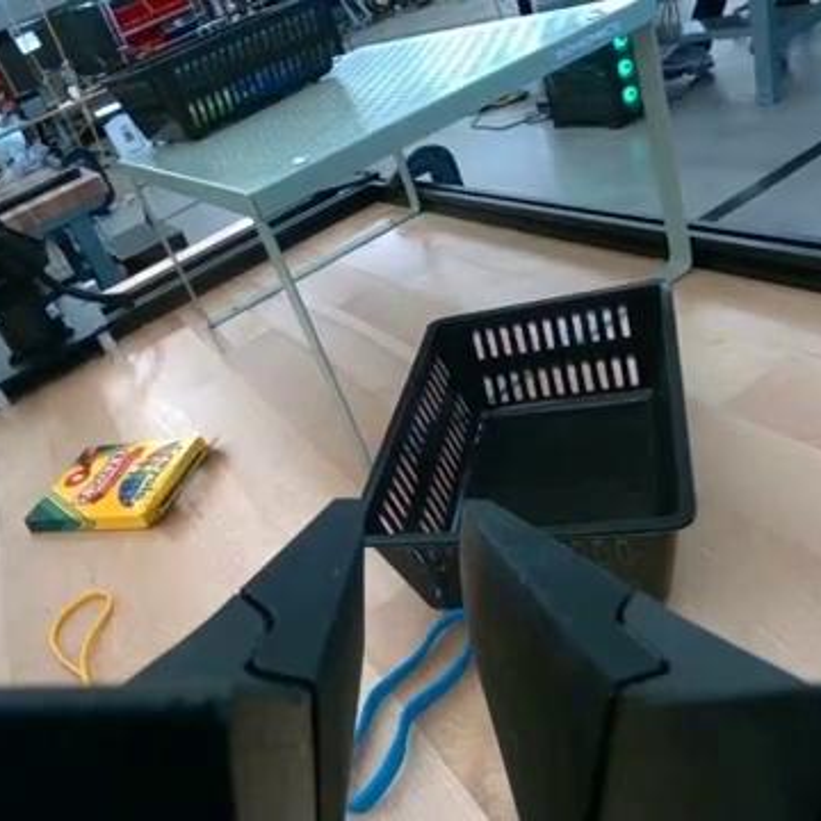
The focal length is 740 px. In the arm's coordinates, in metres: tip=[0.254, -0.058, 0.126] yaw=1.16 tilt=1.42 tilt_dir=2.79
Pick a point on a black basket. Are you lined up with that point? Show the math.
Black basket: pixel (539, 425)
Spot straight below the gripper: below the image
Offset right in the image ~ 0.033 m
Offset up in the image ~ 0.223 m
Image right, in the arm's axes = (cos(yaw), sin(yaw)) = (cos(1.16), sin(1.16)) = (0.399, 0.917)
Image up, in the arm's axes = (-sin(yaw), cos(yaw)) = (-0.917, 0.399)
Move = offset right * image right + offset up * image up = 0.033 * (0.399, 0.917) + 0.223 * (-0.917, 0.399) = (-0.191, 0.119) m
Target = tip + move = (0.254, -0.058) + (-0.191, 0.119) = (0.063, 0.061) m
Length of the move = sqrt((-0.191)**2 + 0.119**2) = 0.225 m
Lined up (within 0.02 m)? 0.225 >= 0.02, so no
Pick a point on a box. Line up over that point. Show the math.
Box: pixel (112, 493)
Spot straight below the gripper: below the image
Offset right in the image ~ -0.212 m
Offset up in the image ~ 0.268 m
Image right, in the arm's axes = (cos(yaw), sin(yaw)) = (cos(1.16), sin(1.16)) = (0.399, 0.917)
Image up, in the arm's axes = (-sin(yaw), cos(yaw)) = (-0.917, 0.399)
Move = offset right * image right + offset up * image up = -0.212 * (0.399, 0.917) + 0.268 * (-0.917, 0.399) = (-0.330, -0.087) m
Target = tip + move = (0.254, -0.058) + (-0.330, -0.087) = (-0.076, -0.145) m
Length of the move = sqrt((-0.330)**2 + (-0.087)**2) = 0.341 m
Lined up before moving (within 0.02 m)? 0.341 >= 0.02, so no
